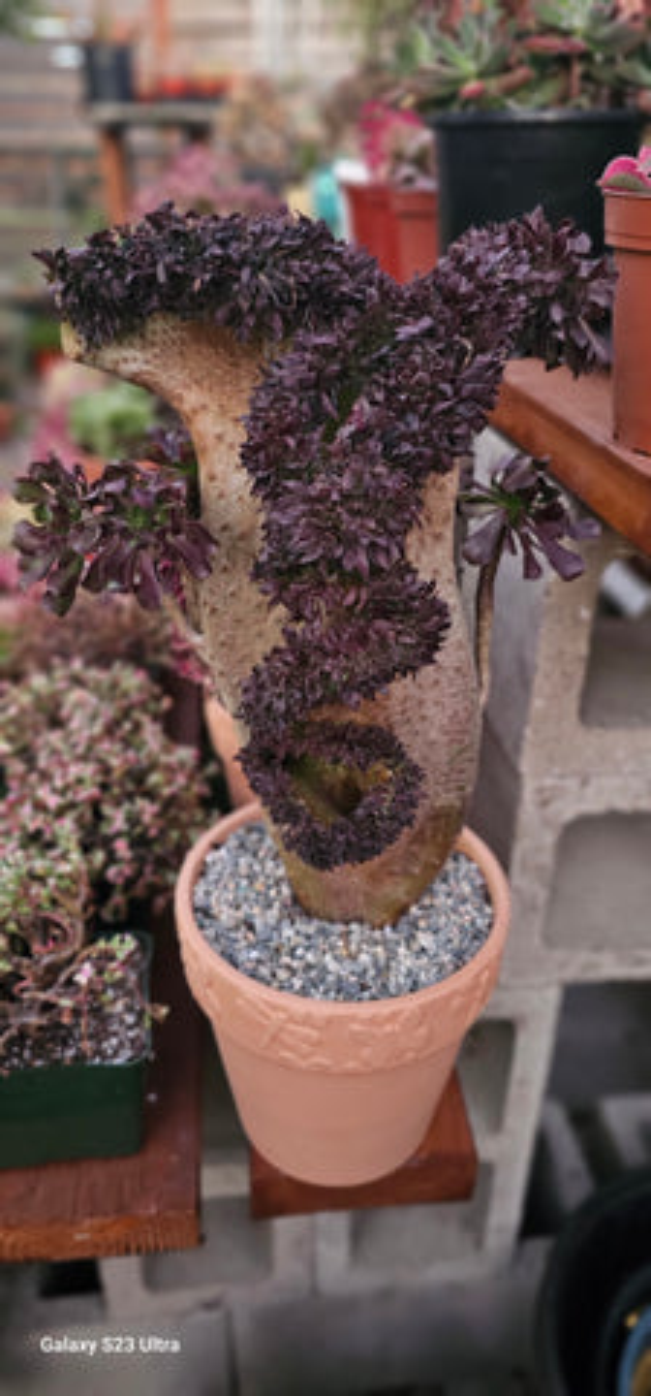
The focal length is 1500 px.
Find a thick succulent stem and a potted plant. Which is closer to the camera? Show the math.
Thick succulent stem: pixel (257, 629), depth: about 72.9 cm
Potted plant: pixel (321, 591), depth: about 61.4 cm
Depths: 61.4 < 72.9
Closer: potted plant
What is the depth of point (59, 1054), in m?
0.79
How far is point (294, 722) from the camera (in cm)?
66.6
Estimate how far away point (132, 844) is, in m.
0.95
